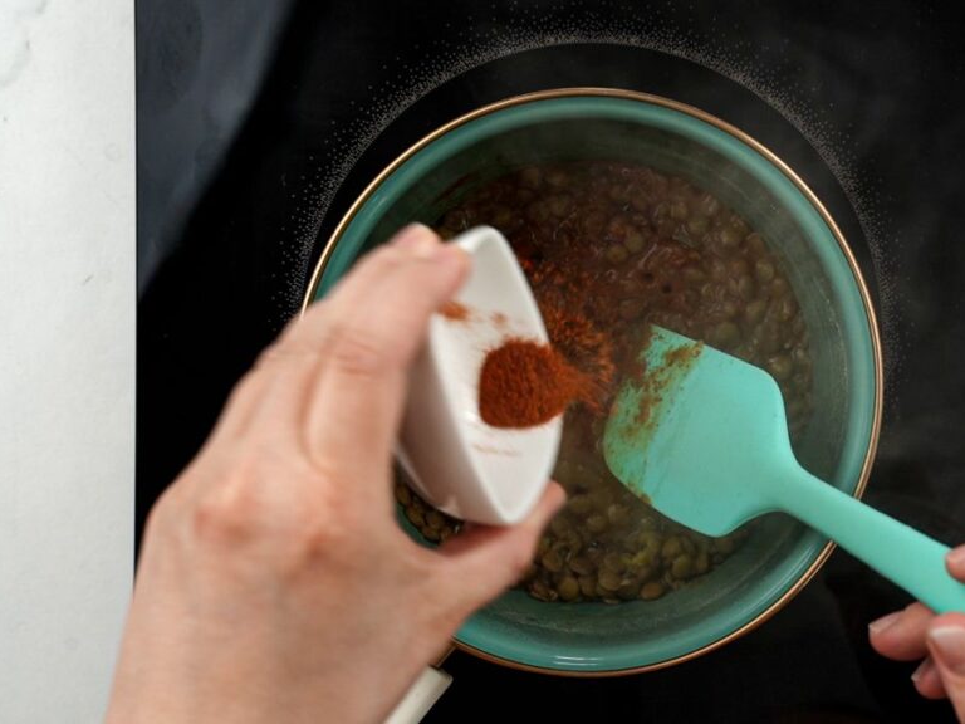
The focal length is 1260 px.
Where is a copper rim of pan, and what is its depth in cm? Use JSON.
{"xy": [819, 211], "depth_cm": 36.7}
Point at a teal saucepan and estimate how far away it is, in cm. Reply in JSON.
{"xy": [811, 285], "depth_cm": 39.5}
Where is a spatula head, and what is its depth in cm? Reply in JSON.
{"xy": [699, 434], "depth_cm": 39.4}
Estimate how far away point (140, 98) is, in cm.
41.1
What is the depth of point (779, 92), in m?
0.419
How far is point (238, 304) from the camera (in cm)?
41.1
